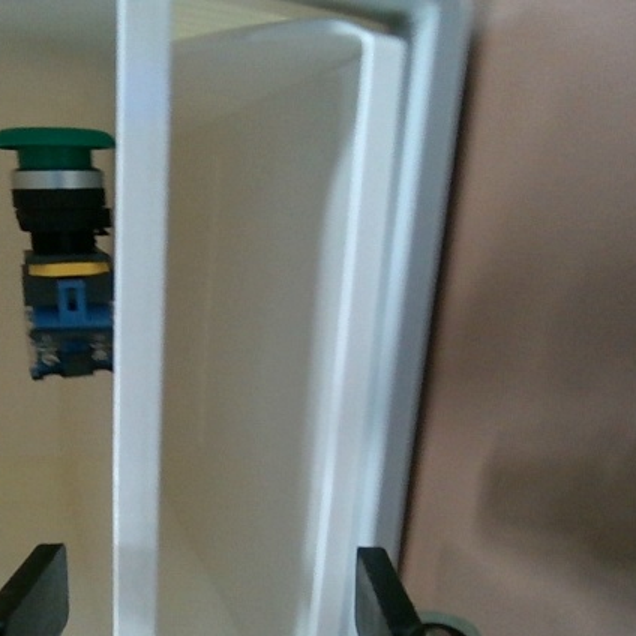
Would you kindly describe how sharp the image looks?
Somewhat blurry and grainy.
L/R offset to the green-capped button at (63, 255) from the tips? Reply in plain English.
Around 4.0 centimeters to the left.
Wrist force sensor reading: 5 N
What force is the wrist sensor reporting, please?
5 N
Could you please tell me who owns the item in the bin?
I'm sorry, but the photo can't show who owns it.
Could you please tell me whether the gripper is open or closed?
It is open.
